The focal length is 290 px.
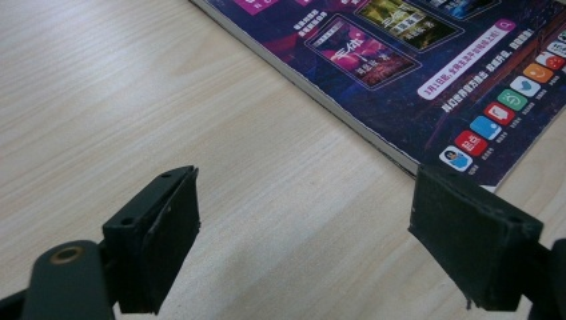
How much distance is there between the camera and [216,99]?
0.574 feet

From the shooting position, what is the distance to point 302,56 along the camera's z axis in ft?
0.59

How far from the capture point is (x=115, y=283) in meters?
0.07

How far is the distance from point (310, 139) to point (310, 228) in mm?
50

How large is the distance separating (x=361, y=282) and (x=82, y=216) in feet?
0.44

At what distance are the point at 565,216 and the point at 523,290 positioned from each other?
10.7 centimetres

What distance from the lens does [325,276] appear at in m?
0.12

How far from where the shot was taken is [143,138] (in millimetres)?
162

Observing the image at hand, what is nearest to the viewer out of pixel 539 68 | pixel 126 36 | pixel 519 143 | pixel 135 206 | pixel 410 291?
pixel 135 206

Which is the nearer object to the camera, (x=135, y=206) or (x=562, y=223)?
(x=135, y=206)

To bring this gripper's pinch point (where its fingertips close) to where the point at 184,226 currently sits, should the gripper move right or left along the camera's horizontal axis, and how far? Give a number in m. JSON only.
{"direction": "left", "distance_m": 0.038}

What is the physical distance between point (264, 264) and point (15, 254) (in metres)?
0.11

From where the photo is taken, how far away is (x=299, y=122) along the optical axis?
0.17 metres

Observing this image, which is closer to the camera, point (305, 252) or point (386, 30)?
point (305, 252)

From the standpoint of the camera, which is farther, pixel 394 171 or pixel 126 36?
pixel 126 36

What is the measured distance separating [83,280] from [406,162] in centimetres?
13.2

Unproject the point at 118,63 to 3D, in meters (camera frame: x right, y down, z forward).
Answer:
(-0.111, -0.065, 0.193)

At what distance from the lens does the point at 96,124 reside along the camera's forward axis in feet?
0.55

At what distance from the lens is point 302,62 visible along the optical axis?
177 mm

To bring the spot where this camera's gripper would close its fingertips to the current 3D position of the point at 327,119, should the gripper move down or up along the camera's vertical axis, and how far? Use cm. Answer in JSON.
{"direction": "up", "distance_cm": 3.1}

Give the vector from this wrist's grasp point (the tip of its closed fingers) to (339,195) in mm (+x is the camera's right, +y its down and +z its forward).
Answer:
(18, 10, 29)

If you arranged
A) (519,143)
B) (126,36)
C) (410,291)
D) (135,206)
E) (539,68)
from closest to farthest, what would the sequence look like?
(135,206)
(410,291)
(519,143)
(539,68)
(126,36)

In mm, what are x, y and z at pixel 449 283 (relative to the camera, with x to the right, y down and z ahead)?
(70, 52, 121)

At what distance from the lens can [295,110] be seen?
16.9 centimetres

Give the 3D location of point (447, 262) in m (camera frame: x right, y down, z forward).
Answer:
(0.044, 0.027, 0.077)

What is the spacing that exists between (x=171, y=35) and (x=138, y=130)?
83 mm

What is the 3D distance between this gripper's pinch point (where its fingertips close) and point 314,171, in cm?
3.6
